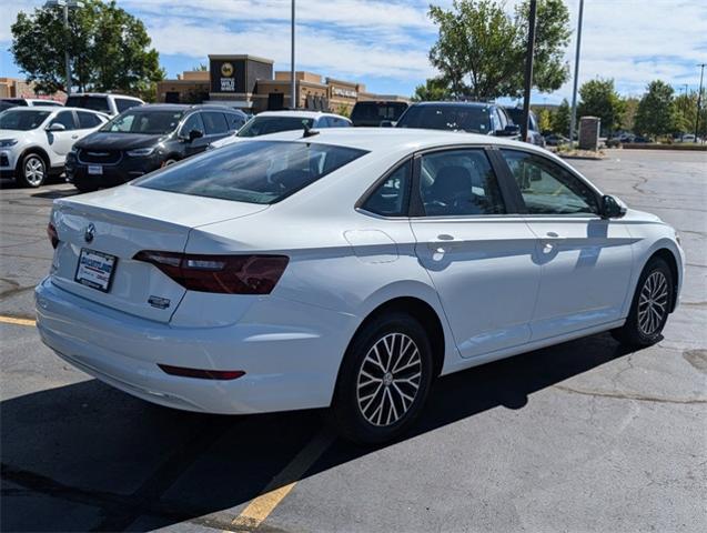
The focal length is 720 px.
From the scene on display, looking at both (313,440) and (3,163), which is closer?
(313,440)

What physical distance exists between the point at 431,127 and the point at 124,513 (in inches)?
432

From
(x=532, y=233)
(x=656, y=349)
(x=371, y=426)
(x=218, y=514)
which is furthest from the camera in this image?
(x=656, y=349)

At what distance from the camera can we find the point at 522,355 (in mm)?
5703

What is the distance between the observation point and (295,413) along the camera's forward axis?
4.38 m

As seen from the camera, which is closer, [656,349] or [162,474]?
[162,474]

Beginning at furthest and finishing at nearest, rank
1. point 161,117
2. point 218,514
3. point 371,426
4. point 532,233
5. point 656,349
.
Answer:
1. point 161,117
2. point 656,349
3. point 532,233
4. point 371,426
5. point 218,514

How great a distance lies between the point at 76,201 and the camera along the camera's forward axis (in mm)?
3992

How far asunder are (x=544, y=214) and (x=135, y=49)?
39.1 meters

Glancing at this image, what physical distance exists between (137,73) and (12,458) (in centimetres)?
4002

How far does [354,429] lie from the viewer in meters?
3.82

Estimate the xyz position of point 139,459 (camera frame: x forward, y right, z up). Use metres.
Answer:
(3.74, -1.11, -0.99)

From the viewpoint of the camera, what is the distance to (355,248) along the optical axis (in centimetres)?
366

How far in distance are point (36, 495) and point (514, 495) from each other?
2259 mm

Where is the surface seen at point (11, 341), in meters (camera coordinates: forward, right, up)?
(5.42, -2.56, -0.56)

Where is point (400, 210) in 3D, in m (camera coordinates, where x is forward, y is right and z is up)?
(4.04, 0.26, 0.31)

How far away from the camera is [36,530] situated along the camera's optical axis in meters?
3.06

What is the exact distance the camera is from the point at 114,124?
48.7 feet

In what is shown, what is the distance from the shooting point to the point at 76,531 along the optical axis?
10.0ft

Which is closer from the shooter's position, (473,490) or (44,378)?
(473,490)

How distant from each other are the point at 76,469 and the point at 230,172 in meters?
1.83

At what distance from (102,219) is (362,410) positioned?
1669 mm

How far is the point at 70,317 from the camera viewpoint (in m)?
3.72
